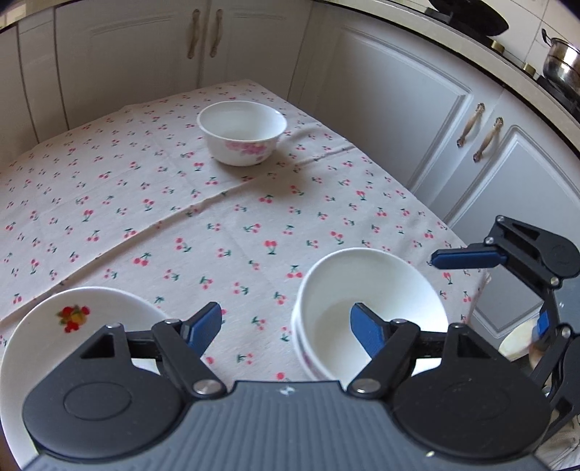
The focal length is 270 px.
What is the distance between the camera and the spot at pixel column 236, row 360 in meters? Format: JSON
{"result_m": 0.194}
Distance from camera to the spot at pixel column 473, row 278 minus distance to the spot at pixel column 494, row 396: what is it in meters? Format: JSON
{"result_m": 0.253}
Compared to the spot at pixel column 285, row 176, how much farther from the lens is the spot at pixel column 195, row 24 in meters? Format: JSON
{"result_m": 0.144}
Does the spot at pixel column 289, row 55 appear deeper in the image than the spot at pixel column 484, row 278? Format: JSON
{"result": true}
